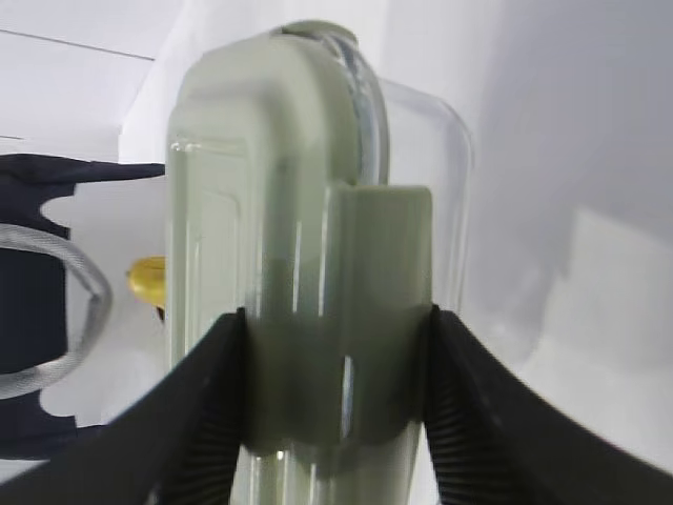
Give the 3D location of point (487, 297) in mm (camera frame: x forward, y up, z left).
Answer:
(192, -24, -55)

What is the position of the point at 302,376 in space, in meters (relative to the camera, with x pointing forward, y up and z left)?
(0.099, -0.028, 0.007)

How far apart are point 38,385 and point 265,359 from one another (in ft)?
1.08

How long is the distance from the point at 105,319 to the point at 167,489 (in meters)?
0.34

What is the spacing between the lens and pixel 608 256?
152mm

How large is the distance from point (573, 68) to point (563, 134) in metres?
0.02

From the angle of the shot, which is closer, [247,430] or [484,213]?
[247,430]

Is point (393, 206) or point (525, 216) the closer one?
point (393, 206)

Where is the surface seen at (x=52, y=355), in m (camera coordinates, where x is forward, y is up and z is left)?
(0.362, -0.085, 0.199)

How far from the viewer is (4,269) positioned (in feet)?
1.20

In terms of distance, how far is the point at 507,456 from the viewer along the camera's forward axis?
0.07 metres

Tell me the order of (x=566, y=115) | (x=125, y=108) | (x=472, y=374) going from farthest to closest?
(x=125, y=108)
(x=566, y=115)
(x=472, y=374)

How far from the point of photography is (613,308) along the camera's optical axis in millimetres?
152

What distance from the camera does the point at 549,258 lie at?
16.9 centimetres

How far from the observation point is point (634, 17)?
0.475ft

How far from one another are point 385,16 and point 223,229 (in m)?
0.16

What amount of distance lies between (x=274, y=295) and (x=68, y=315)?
0.32m

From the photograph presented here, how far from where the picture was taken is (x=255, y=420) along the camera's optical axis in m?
0.11

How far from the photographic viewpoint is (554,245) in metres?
0.17

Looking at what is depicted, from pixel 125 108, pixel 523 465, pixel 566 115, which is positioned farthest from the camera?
pixel 125 108

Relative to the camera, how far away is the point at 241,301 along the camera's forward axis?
4.56 inches

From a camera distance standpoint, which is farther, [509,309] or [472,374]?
[509,309]

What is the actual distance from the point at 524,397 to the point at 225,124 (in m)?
0.08
